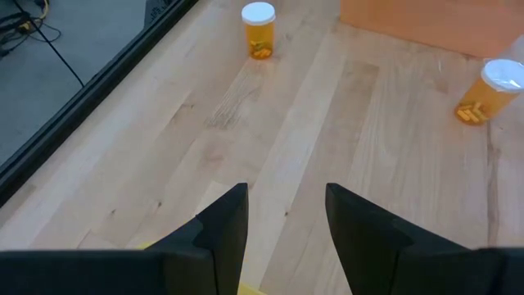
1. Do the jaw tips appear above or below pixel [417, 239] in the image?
Above.
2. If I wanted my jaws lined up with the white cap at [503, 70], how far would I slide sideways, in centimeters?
24.2 centimeters right.
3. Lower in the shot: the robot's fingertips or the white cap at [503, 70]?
The robot's fingertips.
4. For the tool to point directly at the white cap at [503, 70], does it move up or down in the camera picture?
Up.
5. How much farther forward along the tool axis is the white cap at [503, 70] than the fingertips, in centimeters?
19.4 centimeters.
